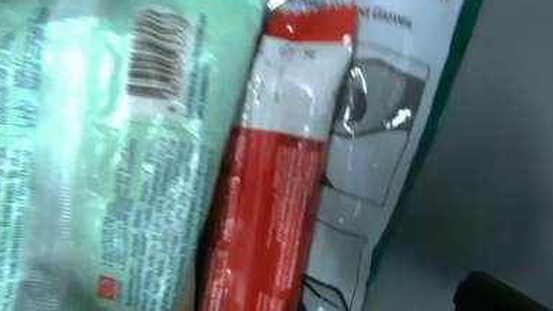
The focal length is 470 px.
Which side border of the image, right or left, has more space between it and the barcode?

right

Left or right: which direction should I push the green packet @ 102,56 to close its gap with the photo's centre line?

right

If the barcode slid sideways at a constant speed, which way, left or right, would get it out of the photo later?

right

With y growing downward, would a filter keeping objects whose y is greater than the y of the package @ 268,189 keep the barcode?

no

If I stand where the camera is, which way do I move my hand to go from the green packet @ 102,56 to the package, left or right?

right

Reading the photo as a north-up map, which of the package or the barcode would you reach first when walking in from its northern edge?

the barcode

